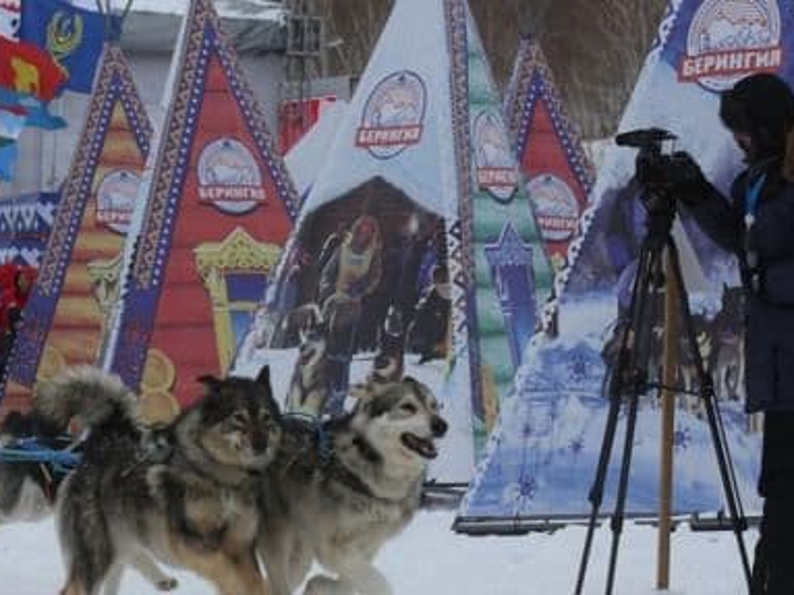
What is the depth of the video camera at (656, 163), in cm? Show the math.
Edge pixels: (637, 128), (668, 191)
True span ≈ 21.4 cm
Apparent span = √((668 − 637)² + (191 − 128)²) = 70 px
Focal length ≈ 1950 px
Distance = focal length × true span / apparent span = 1950 × 21.4 / 70 = 596.1 cm
